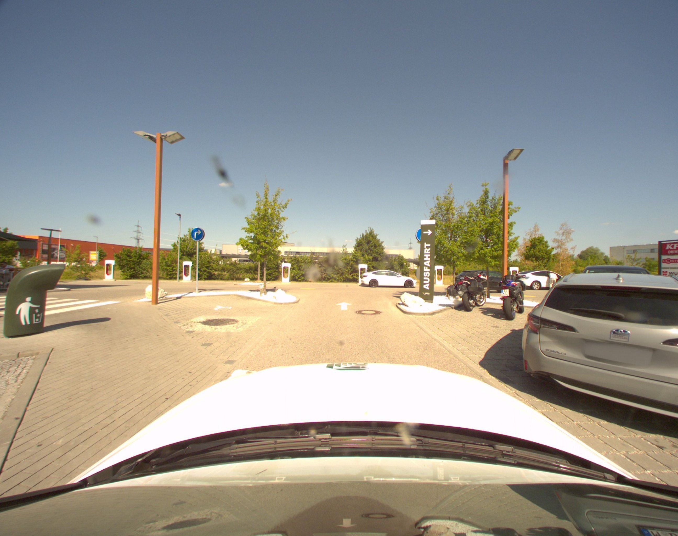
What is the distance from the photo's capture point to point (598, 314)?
2.53 meters

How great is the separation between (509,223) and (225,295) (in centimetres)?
1320

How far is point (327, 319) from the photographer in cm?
703

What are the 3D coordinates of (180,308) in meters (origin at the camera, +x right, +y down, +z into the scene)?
(-5.34, 1.36, 8.29)

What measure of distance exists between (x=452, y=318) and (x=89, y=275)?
115ft

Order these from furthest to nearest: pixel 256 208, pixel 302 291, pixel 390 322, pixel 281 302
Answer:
pixel 302 291
pixel 256 208
pixel 281 302
pixel 390 322

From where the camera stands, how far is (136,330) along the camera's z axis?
18.1ft

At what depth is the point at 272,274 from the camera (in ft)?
83.0

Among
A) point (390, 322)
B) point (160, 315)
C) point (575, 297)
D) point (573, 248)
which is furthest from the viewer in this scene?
point (573, 248)

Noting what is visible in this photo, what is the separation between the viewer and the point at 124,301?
9.17m

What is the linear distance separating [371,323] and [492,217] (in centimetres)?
814

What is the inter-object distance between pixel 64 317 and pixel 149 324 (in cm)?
249

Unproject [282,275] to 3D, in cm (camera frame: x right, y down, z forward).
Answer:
(-669, 100, 2747)

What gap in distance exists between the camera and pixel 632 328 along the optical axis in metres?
2.36

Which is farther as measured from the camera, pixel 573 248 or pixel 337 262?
pixel 573 248

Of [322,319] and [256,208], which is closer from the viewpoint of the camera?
[322,319]

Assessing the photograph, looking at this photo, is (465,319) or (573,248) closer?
(465,319)

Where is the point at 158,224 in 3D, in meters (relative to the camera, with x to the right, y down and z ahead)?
(-6.44, -1.42, 8.82)

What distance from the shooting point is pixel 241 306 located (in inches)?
358

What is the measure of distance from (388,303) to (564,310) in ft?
22.9

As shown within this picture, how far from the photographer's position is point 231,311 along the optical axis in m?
8.16

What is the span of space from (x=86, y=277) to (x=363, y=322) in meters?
32.4

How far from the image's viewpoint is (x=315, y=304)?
9369mm
